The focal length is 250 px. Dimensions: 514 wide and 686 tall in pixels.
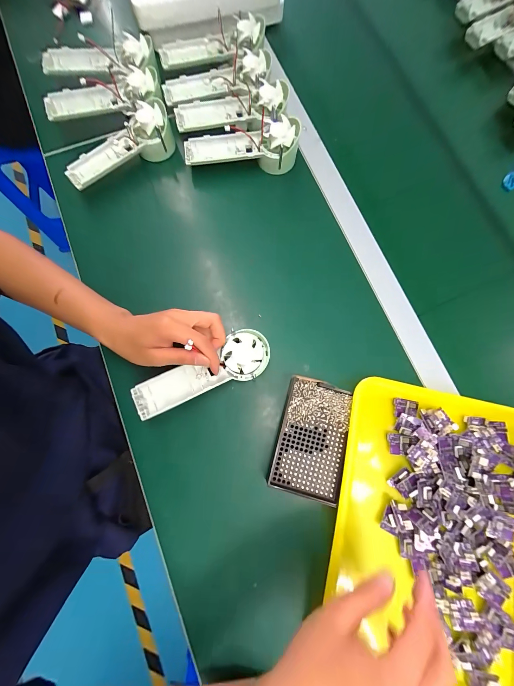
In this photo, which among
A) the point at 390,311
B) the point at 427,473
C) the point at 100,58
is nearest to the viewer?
the point at 427,473

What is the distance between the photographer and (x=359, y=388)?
1.072 feet

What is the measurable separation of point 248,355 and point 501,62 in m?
0.677

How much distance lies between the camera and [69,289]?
0.318m

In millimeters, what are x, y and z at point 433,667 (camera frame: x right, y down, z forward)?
(132, 243, 188)

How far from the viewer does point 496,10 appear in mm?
430

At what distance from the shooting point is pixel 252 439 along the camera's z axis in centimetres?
33.7

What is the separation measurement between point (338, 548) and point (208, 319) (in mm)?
309

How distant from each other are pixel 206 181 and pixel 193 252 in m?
0.156

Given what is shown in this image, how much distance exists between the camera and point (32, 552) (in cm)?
25.6

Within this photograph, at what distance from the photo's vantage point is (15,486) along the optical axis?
0.255 meters

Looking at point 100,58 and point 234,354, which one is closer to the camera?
point 234,354

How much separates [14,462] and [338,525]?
36.2 centimetres

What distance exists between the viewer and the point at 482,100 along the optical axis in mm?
477

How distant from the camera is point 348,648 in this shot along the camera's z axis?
0.636ft

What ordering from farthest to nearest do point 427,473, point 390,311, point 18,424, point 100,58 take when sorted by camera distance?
point 100,58
point 390,311
point 427,473
point 18,424

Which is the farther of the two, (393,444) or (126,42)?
(126,42)

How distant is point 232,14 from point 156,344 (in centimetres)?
54.9

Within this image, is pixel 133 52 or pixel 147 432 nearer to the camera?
pixel 147 432

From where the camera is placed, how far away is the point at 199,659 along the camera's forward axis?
283mm

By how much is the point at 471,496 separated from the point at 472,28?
75.8 cm

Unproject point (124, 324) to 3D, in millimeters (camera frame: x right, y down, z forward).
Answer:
(-160, -22, 302)

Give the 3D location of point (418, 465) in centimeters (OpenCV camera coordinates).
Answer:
(19.9, 15.2, 31.0)
